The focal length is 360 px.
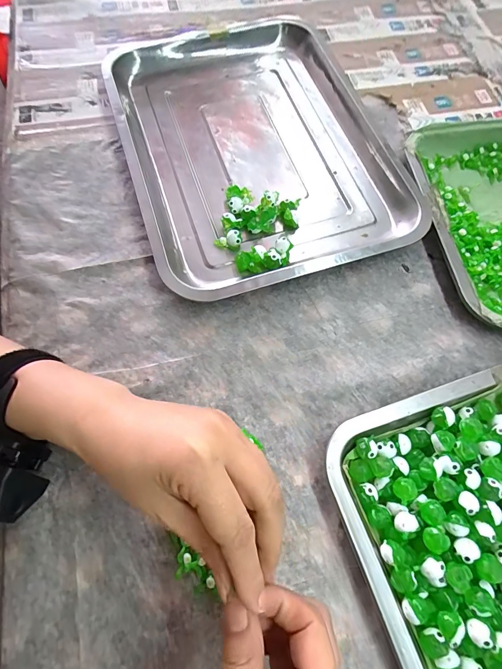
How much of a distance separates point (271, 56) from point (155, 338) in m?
0.39

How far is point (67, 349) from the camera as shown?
30.1 centimetres

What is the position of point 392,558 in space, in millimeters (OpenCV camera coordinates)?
(93, 147, 236)

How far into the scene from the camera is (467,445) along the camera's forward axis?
25.6cm

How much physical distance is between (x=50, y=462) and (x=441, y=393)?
0.989 ft

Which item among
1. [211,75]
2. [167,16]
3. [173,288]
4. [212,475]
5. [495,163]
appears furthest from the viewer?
[167,16]

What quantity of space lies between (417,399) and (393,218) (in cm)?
18.4

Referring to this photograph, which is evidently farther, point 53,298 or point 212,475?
point 53,298

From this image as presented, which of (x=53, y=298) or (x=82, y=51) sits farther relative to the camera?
(x=82, y=51)

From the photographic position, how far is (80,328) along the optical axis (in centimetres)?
30.9

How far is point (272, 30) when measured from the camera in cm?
44.2

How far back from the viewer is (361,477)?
26.1cm

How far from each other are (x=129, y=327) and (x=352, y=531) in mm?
234

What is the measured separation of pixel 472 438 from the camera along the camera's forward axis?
0.861 ft

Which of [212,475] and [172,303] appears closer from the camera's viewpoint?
[212,475]

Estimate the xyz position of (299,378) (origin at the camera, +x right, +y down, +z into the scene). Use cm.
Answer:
(4.0, 3.7, 29.9)

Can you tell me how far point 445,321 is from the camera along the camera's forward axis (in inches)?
12.83

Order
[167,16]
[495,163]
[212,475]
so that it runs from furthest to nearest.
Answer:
[167,16] → [495,163] → [212,475]

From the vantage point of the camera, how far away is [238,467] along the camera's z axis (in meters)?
0.18

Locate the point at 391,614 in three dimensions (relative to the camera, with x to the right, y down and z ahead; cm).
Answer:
(8.7, 17.5, 22.4)

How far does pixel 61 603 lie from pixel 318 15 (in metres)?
0.70

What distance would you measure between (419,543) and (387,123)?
0.43m

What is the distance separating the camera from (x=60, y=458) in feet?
0.90
